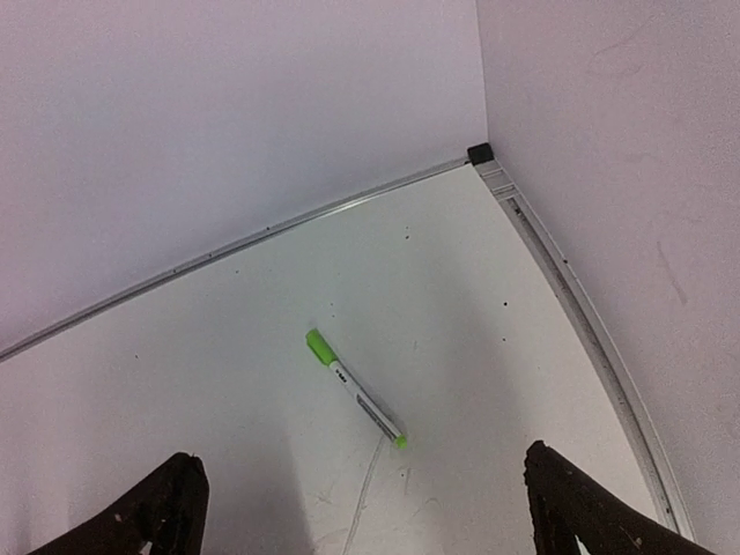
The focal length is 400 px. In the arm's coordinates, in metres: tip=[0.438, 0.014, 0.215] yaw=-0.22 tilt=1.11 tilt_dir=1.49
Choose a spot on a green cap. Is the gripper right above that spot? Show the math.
Green cap: pixel (317, 343)
Where the gripper would land: (441, 509)
Gap right in the picture ~ -0.103 m
Gap up in the picture ~ 0.154 m
Picture right, in the arm's axes = (cos(yaw), sin(yaw)) = (cos(-0.22), sin(-0.22)) = (0.976, -0.218)
Picture up, in the arm's axes = (-sin(yaw), cos(yaw)) = (0.218, 0.976)
Move = gap right * picture right + gap up * picture up = -0.103 * (0.976, -0.218) + 0.154 * (0.218, 0.976) = (-0.067, 0.173) m
Goal = tip + move = (0.438, 0.014) + (-0.067, 0.173) = (0.371, 0.187) m
Distance to move = sqrt((-0.067)**2 + 0.173**2) = 0.186 m
Lined up (within 0.02 m)? 0.186 >= 0.02, so no
